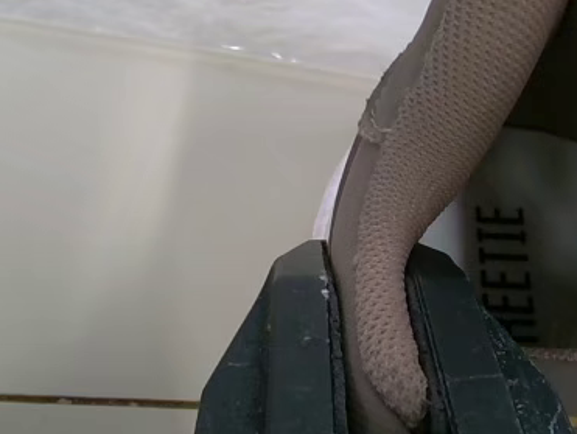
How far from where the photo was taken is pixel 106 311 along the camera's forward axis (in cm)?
16.9

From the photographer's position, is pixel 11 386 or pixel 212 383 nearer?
pixel 212 383

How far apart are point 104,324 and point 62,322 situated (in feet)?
0.037

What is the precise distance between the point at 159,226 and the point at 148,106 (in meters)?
0.049

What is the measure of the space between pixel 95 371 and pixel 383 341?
0.115 m

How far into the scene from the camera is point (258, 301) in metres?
0.074

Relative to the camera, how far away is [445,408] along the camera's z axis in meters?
0.060

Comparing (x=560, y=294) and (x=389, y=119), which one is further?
(x=560, y=294)

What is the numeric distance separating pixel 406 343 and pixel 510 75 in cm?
3.6

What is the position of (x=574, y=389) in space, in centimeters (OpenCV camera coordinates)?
(3.8, 2.3, 8.1)

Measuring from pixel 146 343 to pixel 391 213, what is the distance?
0.107 meters

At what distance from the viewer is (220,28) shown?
231mm

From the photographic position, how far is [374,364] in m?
0.064

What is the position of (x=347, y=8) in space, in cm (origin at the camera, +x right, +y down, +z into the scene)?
(2.3, -8.1, 23.7)

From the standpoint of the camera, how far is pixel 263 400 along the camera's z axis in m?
0.061

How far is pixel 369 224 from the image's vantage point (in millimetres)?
75

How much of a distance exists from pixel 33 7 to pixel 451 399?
23.1 centimetres

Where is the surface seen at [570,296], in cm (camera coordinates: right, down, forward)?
(5.0, 1.4, 10.8)

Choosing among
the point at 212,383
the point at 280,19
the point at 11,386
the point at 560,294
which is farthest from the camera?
the point at 280,19

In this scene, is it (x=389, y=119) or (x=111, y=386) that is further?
(x=111, y=386)

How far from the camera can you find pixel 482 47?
73 mm

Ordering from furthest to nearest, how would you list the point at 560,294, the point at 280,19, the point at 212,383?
the point at 280,19 > the point at 560,294 > the point at 212,383

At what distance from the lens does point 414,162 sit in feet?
0.251
